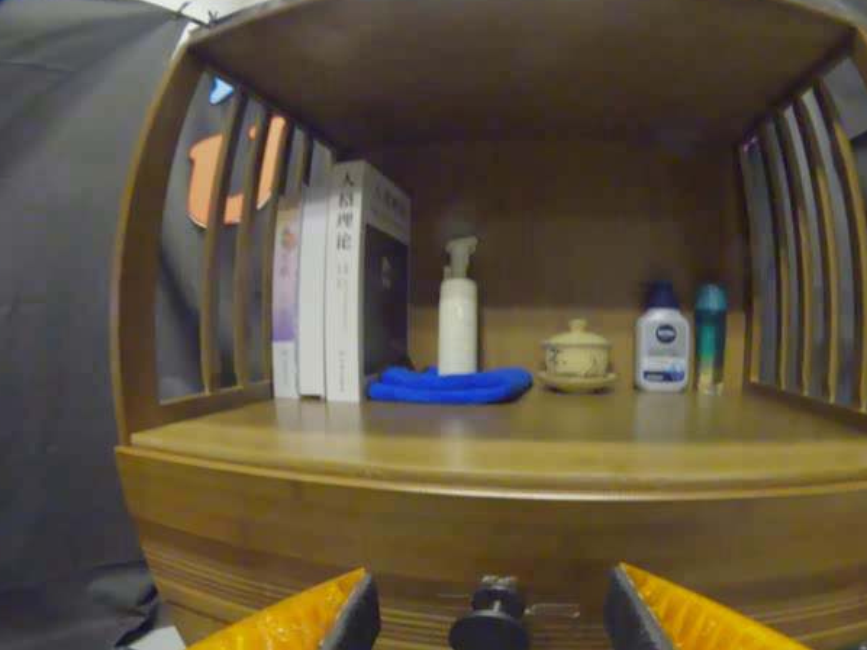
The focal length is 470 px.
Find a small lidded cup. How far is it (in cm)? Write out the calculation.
Position in the image: (576, 354)
Endpoints: (540, 355), (612, 355)
Span in the image = 612 - 540 = 72 px
Physical span: about 7.6 cm
Depth = focal length * physical span / span in the image = 470 * 7.6 / 72 = 49.6 cm
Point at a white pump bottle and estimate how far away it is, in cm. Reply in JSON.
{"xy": [458, 312], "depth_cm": 50.7}
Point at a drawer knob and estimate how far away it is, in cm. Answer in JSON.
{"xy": [490, 627], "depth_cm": 16.9}
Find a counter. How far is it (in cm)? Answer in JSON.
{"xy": [531, 440], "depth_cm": 29.0}
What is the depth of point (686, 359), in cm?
49.7
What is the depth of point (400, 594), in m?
0.217
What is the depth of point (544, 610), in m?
0.209
